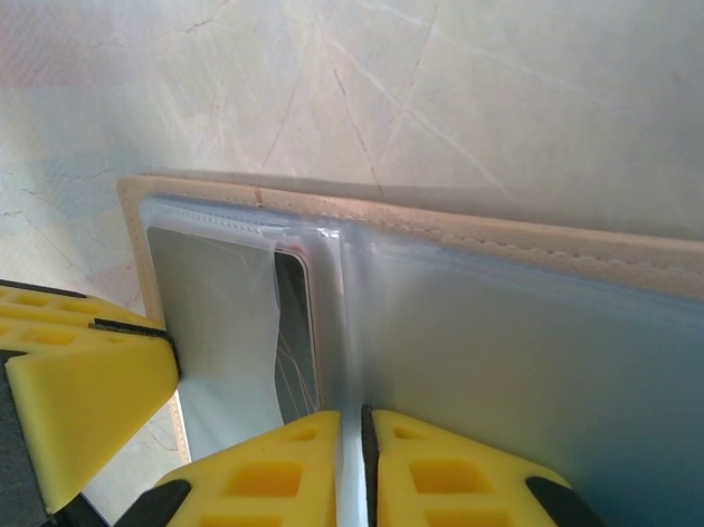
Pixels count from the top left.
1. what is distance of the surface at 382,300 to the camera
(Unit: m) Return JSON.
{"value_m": 0.08}
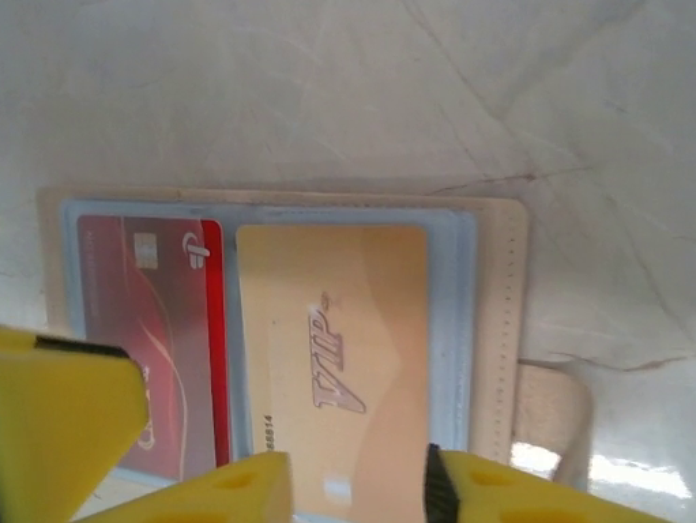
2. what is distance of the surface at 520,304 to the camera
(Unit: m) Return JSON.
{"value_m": 0.13}
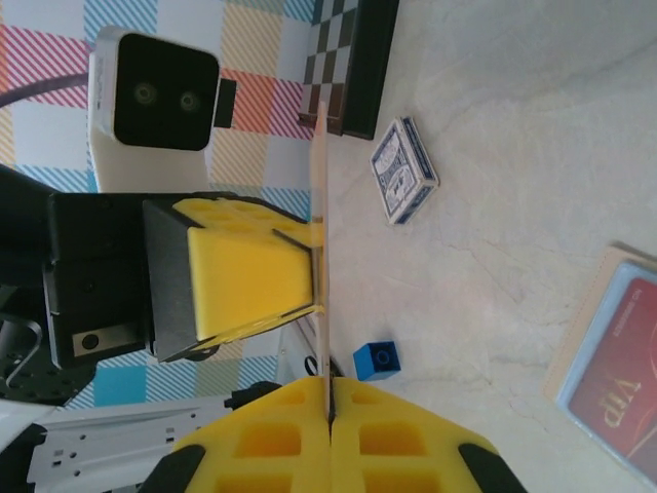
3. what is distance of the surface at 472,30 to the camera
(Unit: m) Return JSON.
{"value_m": 0.33}
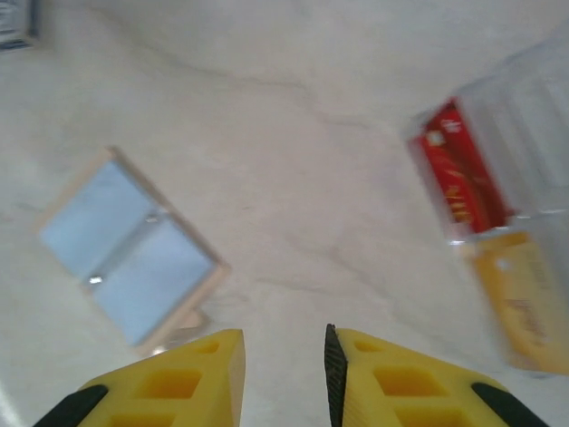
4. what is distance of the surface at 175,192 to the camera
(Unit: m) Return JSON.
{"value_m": 0.31}
